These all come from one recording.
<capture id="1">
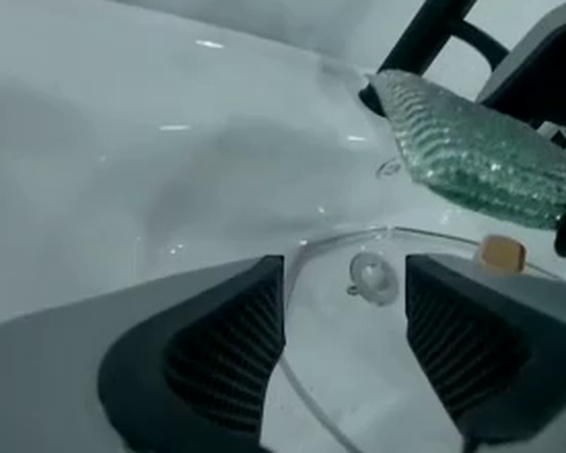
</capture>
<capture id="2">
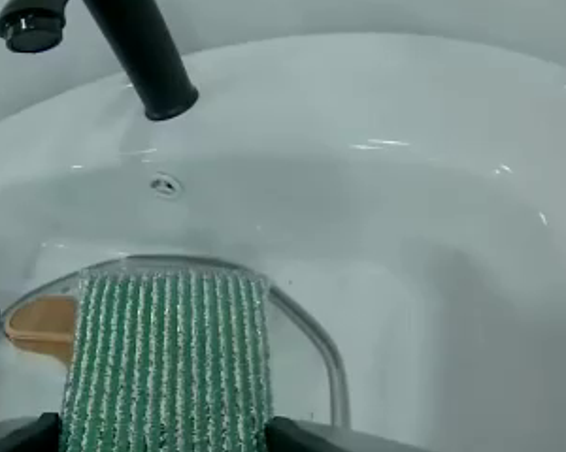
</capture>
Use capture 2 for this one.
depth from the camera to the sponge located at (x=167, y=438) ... 64 millimeters
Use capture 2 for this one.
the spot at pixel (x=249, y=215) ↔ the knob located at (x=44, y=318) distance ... 161 millimeters
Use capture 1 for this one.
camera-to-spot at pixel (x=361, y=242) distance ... 346 millimeters
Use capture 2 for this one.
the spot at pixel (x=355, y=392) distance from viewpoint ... 197 millimeters
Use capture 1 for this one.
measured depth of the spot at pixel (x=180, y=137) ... 181 millimeters
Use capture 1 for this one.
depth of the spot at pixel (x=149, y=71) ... 183 millimeters
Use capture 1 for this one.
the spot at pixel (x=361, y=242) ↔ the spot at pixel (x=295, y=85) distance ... 187 millimeters
